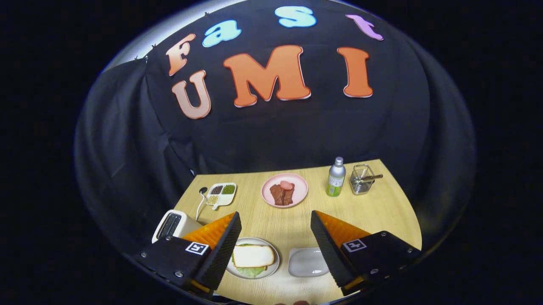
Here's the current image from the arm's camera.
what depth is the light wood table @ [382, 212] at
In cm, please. 38.5 centimetres
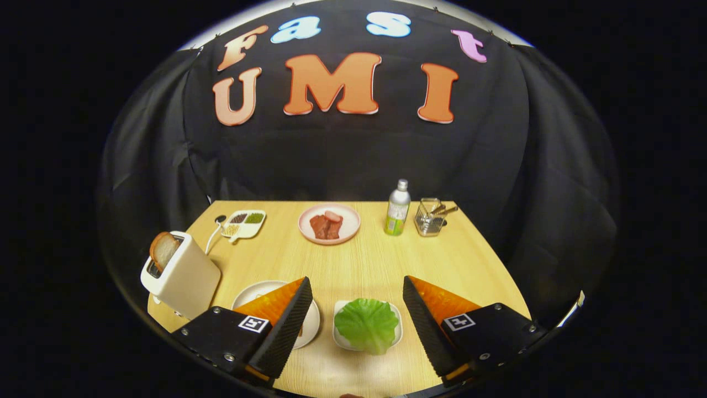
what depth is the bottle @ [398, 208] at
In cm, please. 51.8 centimetres
